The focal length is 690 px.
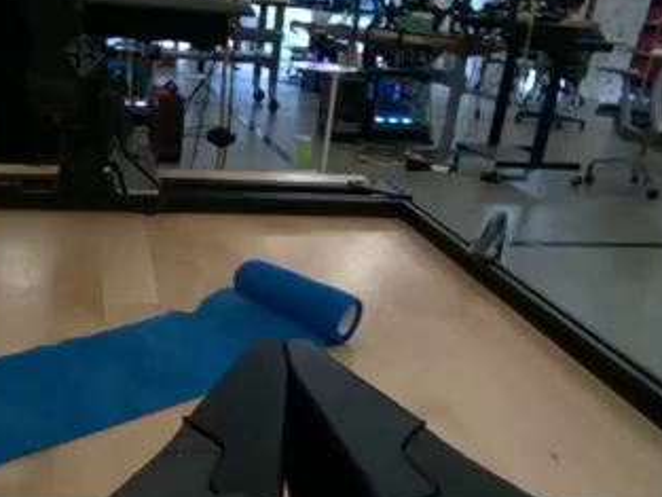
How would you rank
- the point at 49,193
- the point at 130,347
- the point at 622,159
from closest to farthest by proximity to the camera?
the point at 130,347, the point at 49,193, the point at 622,159

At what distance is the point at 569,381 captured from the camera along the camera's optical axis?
0.512 m

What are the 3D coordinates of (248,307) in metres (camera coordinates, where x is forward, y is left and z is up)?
(0.533, 0.066, -0.046)

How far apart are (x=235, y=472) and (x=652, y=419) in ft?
1.552

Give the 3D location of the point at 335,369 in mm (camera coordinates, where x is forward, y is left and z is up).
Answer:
(93, 0, -16)

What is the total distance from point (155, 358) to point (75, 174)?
13.09 inches

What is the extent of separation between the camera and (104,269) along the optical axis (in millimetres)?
568

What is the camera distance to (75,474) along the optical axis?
33.2cm

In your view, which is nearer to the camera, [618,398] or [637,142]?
[618,398]

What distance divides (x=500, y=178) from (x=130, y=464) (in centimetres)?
433.0

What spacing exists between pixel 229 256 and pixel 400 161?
3.986 m

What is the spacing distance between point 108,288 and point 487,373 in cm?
29.3

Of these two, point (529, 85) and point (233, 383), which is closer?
point (233, 383)

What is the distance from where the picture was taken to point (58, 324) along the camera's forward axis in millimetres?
468

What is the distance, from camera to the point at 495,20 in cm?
418.6

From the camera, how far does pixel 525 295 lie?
610 mm

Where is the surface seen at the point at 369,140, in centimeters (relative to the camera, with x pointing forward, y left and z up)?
(498.3, -24.3, 76.5)

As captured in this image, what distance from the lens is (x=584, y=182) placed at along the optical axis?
4604 mm

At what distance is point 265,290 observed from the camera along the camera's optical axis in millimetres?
536

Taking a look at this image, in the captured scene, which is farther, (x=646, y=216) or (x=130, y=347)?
(x=646, y=216)

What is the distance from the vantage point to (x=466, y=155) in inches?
190.21

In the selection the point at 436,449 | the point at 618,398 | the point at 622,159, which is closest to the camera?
the point at 436,449

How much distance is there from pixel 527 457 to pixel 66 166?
52.3 centimetres
